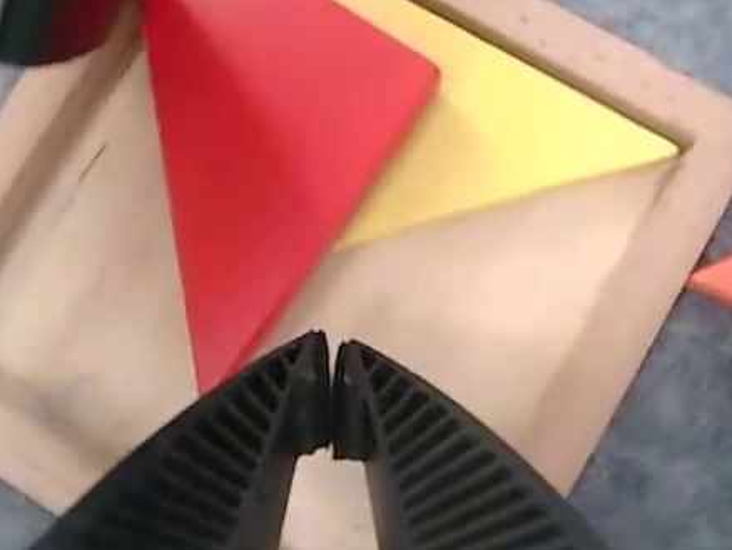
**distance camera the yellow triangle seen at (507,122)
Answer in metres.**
It's about 0.133 m away.

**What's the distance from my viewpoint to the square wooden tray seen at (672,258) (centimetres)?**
13.1 cm or so.

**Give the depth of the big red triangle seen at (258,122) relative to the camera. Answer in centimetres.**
About 12.7 cm.

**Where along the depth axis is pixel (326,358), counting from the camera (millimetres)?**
Roughly 120 mm from the viewpoint.

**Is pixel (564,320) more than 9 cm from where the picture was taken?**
Yes

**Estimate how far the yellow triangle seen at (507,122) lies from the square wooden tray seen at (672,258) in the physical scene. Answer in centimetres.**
About 3.7 cm.

